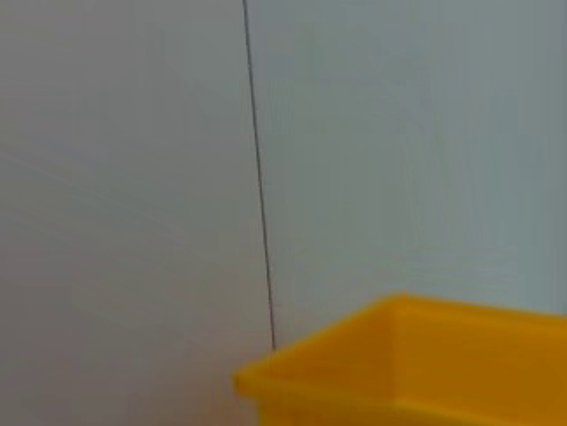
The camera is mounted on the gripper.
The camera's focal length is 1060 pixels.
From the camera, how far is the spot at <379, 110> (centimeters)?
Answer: Roughly 65.8 cm from the viewpoint.
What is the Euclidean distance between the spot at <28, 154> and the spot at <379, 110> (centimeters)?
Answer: Just about 26.8 cm.
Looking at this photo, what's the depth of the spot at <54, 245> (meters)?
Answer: That's 0.468 m.
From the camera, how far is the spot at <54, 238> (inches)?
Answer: I'd say 18.4 in.
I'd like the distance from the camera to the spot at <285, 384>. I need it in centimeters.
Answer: Its depth is about 47.4 cm.
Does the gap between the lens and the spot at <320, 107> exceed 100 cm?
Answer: No
